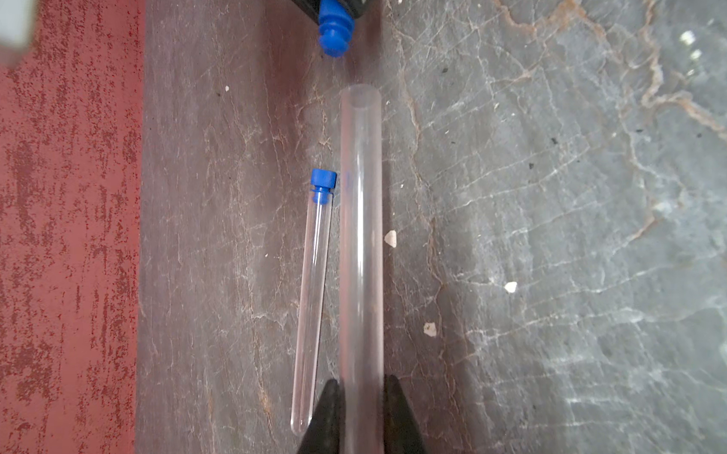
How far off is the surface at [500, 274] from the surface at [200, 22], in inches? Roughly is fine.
Around 16 inches.
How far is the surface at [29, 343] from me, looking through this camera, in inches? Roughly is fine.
Around 15 inches.
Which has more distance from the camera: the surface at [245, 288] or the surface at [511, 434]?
The surface at [245, 288].
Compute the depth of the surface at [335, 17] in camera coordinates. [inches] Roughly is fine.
Around 5 inches.
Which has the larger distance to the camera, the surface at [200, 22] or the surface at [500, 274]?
The surface at [200, 22].
